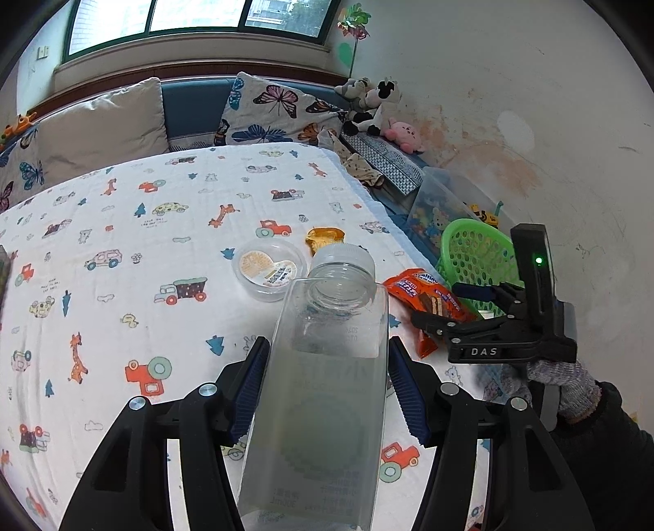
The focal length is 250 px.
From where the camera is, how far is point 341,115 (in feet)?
3.611

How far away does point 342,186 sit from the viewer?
0.426m

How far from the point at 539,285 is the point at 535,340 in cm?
4.2

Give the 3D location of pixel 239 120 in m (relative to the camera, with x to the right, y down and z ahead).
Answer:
(-0.365, -0.666, 0.870)

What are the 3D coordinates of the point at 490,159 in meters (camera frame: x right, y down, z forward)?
(0.702, -0.508, 0.819)

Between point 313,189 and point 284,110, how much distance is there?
2.674 feet

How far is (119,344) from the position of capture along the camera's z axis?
6.40 inches

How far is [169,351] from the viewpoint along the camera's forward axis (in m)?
0.178

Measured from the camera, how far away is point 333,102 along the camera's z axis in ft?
3.632

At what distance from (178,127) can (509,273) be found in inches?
50.26

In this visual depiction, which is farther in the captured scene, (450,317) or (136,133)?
(136,133)

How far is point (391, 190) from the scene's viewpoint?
108.3 cm

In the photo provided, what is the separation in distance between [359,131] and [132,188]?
115.7cm

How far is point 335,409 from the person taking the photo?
0.286ft

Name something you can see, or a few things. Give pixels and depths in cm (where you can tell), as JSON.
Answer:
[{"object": "clear square plastic bottle", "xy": [327, 392]}, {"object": "cartoon-printed white cloth", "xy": [143, 261], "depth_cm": 22.1}, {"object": "green perforated plastic basket", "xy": [474, 253], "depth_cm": 46.8}]

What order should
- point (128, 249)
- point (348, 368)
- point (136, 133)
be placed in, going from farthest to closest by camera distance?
point (136, 133) → point (128, 249) → point (348, 368)

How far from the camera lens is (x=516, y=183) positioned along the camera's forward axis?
2.463ft

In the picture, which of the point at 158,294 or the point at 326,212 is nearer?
the point at 158,294
